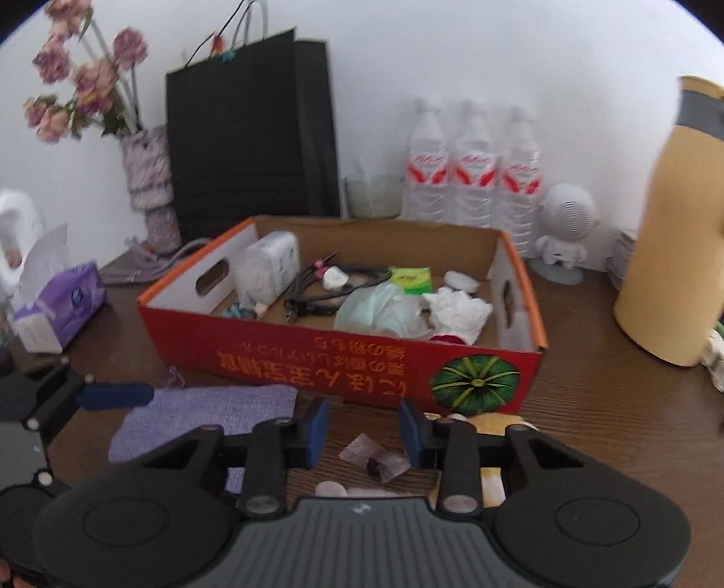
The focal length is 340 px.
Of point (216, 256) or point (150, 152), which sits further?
point (150, 152)

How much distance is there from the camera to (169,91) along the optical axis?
0.36 meters

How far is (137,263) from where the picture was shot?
1.688 feet

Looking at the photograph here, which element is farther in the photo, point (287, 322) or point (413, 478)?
point (287, 322)

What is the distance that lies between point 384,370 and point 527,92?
0.43 metres

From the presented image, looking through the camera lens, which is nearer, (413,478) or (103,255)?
(413,478)

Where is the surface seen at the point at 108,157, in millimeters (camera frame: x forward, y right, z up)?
(562, -617, 408)

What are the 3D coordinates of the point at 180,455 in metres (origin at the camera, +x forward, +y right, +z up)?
(0.075, -0.048, -0.034)

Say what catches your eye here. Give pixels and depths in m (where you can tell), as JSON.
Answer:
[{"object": "purple cloth pouch", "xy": [213, 415], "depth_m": 0.230}, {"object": "red cardboard box", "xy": [316, 357], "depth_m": 0.230}, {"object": "wrapped candy", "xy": [380, 461], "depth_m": 0.199}, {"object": "flower vase", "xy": [149, 190], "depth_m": 0.468}, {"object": "purple tissue pack", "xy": [59, 307]}]

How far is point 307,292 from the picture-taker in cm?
39.2

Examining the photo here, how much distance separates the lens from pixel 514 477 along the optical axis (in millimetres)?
71

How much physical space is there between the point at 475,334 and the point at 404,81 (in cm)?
36.8

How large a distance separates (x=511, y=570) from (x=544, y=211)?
45.5cm

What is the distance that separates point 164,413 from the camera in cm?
22.8

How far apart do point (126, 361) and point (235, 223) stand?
261mm

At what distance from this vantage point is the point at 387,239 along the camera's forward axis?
40.5 cm

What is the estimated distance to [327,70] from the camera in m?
0.38

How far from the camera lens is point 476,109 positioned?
35.2 centimetres
